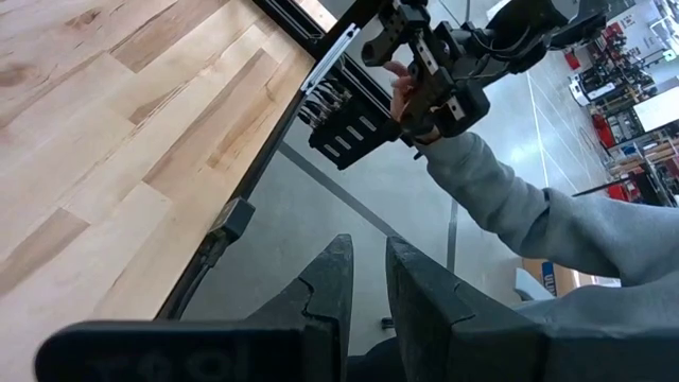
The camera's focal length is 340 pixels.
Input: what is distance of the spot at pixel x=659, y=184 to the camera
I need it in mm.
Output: Measured from the camera, the spot at pixel x=659, y=184 is 3328 millimetres away.
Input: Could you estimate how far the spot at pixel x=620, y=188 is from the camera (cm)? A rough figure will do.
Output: The camera sees the spot at pixel x=620, y=188 at a depth of 372 centimetres.
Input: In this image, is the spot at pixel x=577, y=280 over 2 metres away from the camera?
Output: yes
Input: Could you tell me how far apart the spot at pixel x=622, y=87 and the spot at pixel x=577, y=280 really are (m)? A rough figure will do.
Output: The Euclidean distance from the spot at pixel x=622, y=87 to the spot at pixel x=577, y=280 measures 4.18 metres.
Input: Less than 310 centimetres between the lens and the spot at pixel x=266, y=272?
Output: yes
